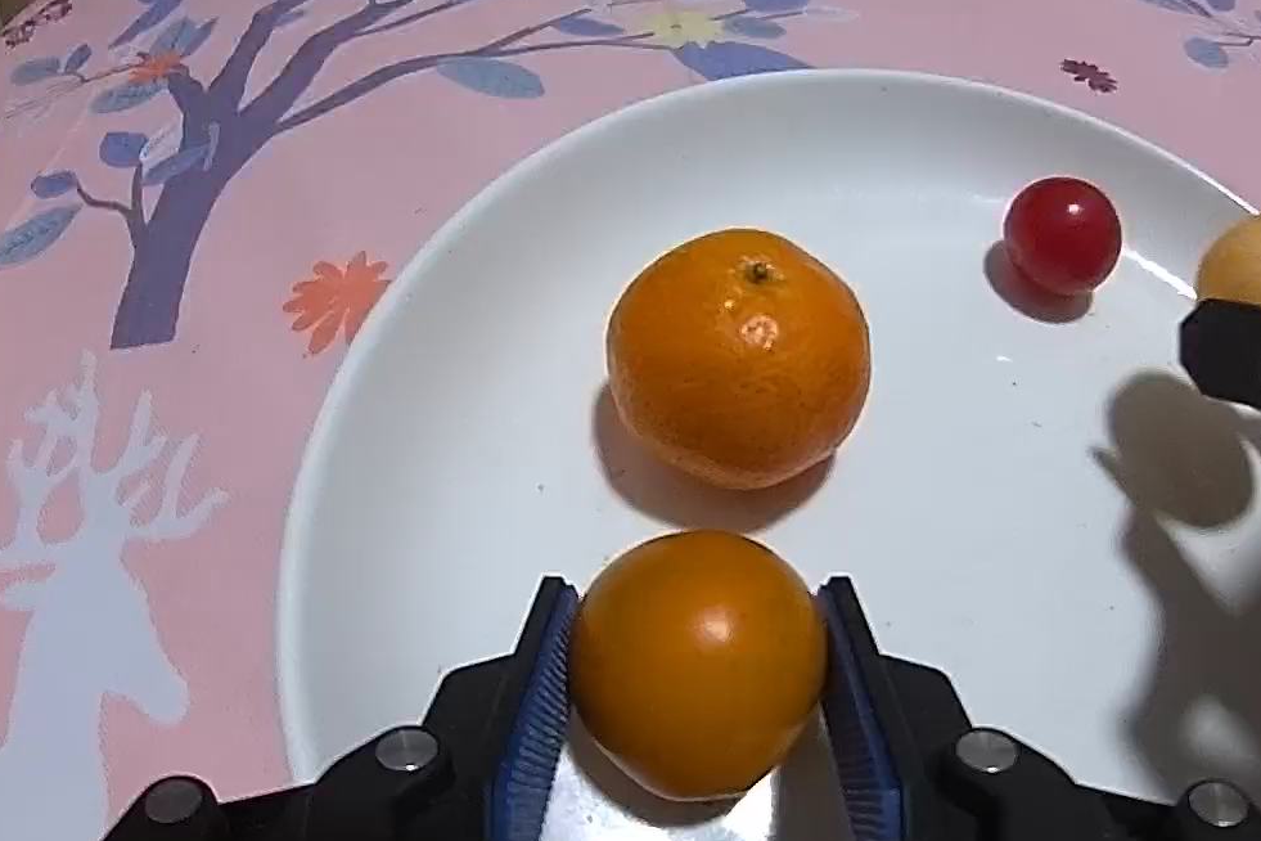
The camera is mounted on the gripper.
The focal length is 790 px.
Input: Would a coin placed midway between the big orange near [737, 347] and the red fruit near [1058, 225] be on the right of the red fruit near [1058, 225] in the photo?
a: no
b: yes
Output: a
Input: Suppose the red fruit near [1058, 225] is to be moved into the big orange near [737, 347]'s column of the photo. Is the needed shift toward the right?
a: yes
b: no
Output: b
